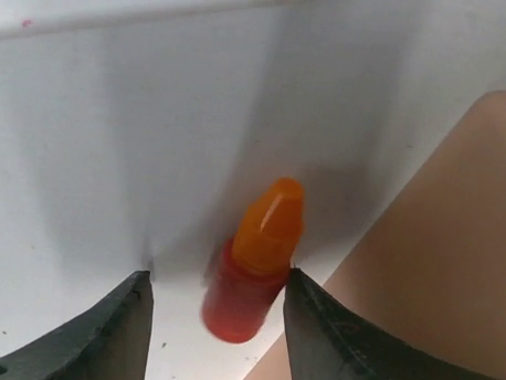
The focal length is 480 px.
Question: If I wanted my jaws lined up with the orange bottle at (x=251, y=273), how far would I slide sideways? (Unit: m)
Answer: 0.010 meters to the right

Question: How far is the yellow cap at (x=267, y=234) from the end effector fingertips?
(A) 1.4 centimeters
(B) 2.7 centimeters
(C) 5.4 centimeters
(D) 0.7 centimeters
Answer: (B) 2.7 centimeters

